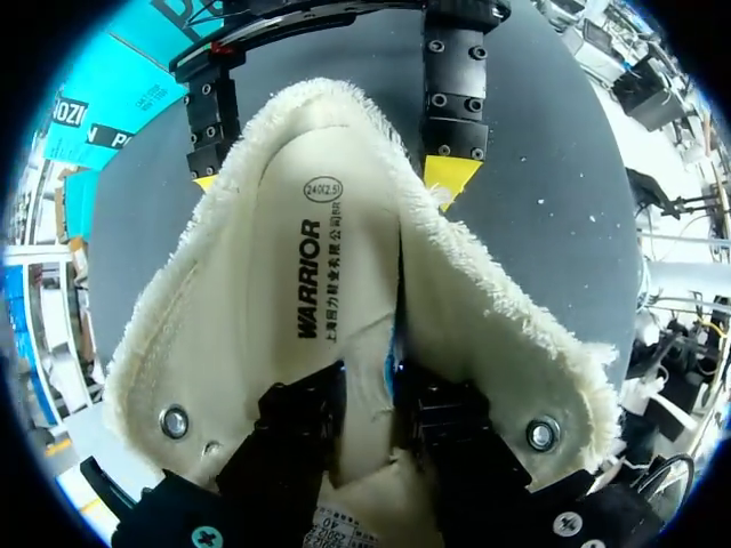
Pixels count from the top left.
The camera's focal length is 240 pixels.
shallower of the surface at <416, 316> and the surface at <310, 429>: the surface at <310, 429>
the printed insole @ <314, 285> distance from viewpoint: 10.4 centimeters
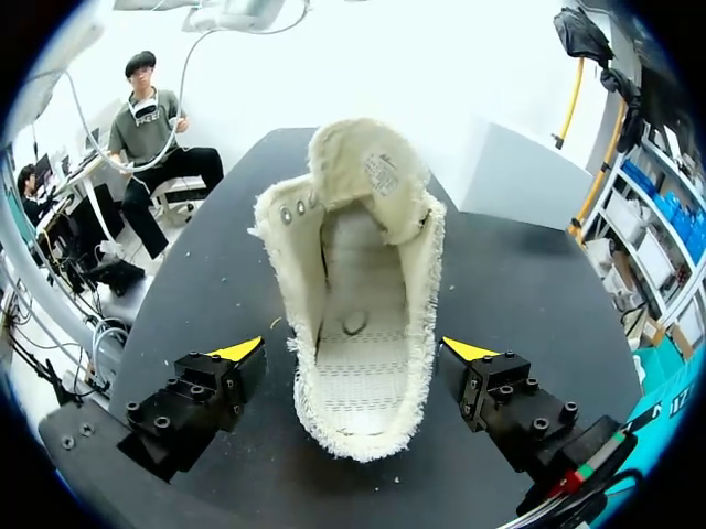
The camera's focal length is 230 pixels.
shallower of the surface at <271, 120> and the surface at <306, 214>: the surface at <306, 214>
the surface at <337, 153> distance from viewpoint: 13.0 centimeters
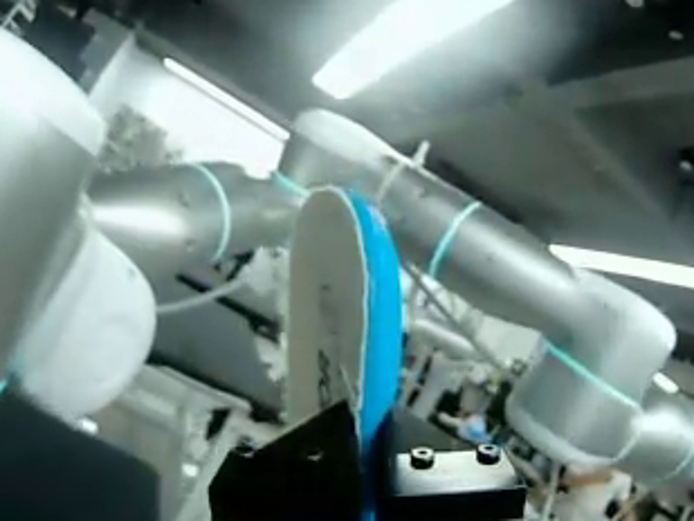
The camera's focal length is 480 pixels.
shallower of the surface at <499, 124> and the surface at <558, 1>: the surface at <558, 1>
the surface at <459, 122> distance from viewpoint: 376.3 centimeters
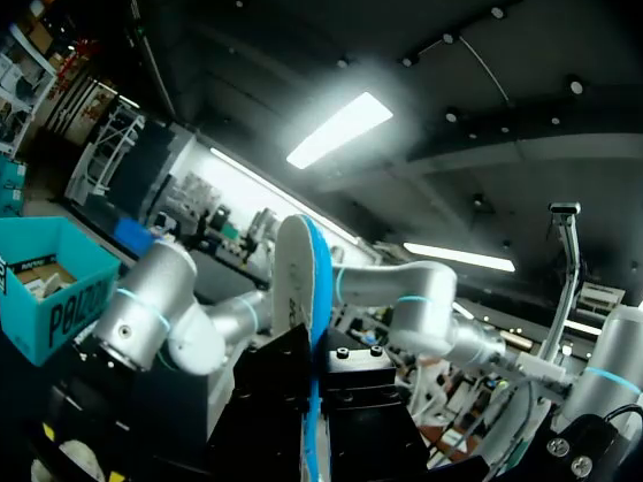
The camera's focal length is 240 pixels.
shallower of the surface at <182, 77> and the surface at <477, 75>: the surface at <477, 75>
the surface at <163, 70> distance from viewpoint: 281.6 centimeters
